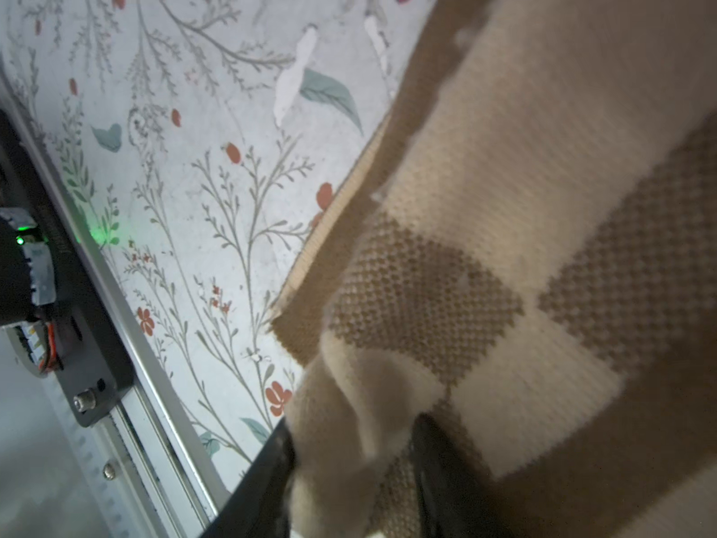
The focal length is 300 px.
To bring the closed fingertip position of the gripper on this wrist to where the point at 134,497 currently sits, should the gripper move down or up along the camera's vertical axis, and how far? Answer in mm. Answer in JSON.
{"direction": "down", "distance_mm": 90}

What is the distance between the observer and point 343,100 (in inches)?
3.82

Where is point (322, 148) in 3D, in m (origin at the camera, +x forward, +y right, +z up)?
(0.103, -0.012, 0.039)

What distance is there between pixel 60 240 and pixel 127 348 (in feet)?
0.24

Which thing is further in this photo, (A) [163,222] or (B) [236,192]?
(A) [163,222]

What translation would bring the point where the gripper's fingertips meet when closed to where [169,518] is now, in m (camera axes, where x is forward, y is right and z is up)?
(0.089, -0.115, -0.093)

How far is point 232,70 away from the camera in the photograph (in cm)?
11.4

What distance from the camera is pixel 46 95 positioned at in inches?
6.81

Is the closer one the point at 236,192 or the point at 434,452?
the point at 434,452

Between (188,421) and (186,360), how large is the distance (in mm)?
33

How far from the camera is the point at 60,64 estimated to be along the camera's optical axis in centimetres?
16.2

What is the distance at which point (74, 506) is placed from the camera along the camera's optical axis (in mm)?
248

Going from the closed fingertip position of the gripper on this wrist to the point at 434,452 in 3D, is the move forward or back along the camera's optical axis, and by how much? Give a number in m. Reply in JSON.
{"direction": "back", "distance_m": 0.018}

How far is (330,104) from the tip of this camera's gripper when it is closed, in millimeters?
100

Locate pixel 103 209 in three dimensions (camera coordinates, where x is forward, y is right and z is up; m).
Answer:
(0.165, -0.142, 0.031)

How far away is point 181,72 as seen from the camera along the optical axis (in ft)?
0.41

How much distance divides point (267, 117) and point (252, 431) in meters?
0.13

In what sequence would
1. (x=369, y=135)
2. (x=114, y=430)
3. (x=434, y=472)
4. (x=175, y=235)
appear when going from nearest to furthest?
(x=434, y=472) < (x=369, y=135) < (x=175, y=235) < (x=114, y=430)

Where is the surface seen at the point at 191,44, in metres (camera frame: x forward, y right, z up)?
(0.121, -0.068, 0.086)

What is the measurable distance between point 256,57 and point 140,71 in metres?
0.07

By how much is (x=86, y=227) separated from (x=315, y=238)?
0.530 feet

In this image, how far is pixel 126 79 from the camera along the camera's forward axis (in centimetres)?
14.1

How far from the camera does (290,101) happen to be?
0.345ft

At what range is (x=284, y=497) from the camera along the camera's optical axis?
7.8 cm

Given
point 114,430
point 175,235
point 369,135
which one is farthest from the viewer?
point 114,430

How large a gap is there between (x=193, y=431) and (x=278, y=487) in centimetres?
11.5
